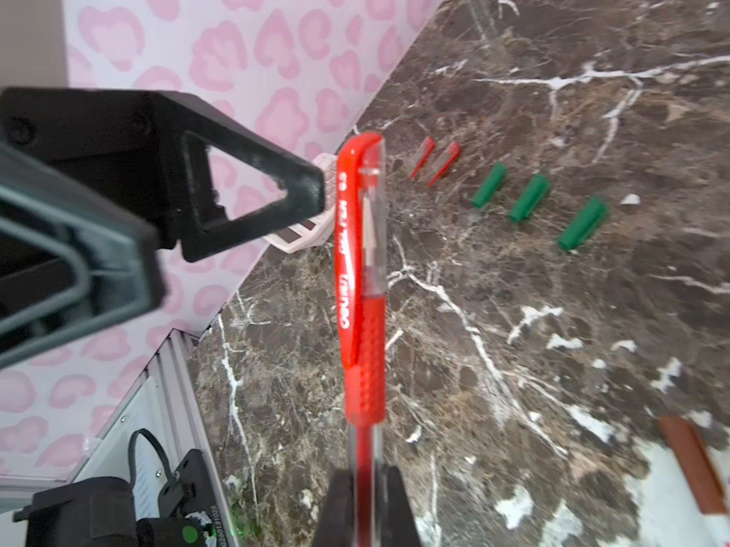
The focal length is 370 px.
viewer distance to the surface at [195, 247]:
15.9 centimeters
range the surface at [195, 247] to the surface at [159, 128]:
4.7 centimeters
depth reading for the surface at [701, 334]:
21.7 centimeters
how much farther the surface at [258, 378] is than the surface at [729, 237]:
20.3 centimeters
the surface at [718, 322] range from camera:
21.5 centimeters
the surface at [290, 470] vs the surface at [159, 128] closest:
the surface at [159, 128]
